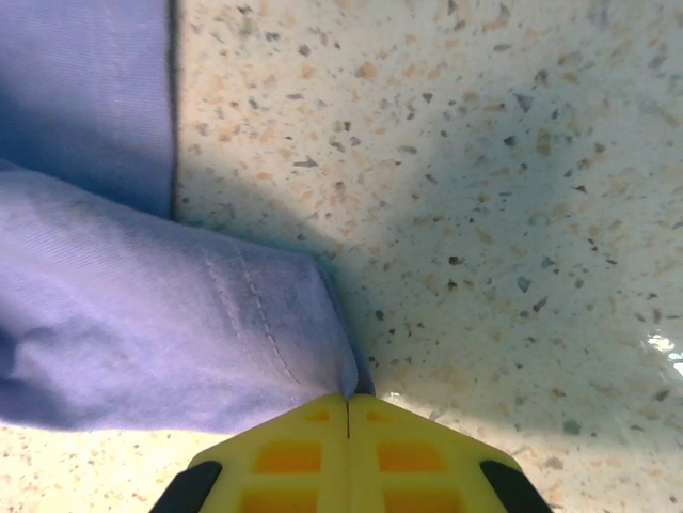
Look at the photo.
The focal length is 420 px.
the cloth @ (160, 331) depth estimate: 10.6 cm
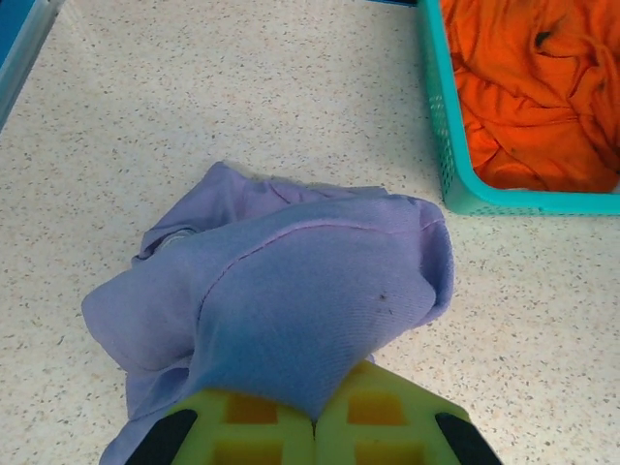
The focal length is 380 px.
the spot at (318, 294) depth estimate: 8.5 cm
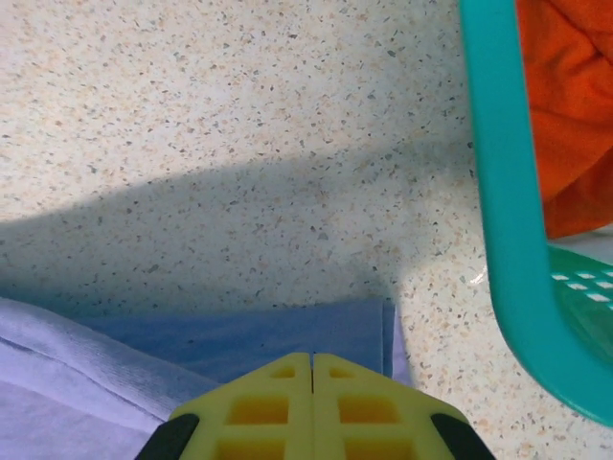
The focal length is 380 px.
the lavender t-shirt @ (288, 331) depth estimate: 20.1 cm
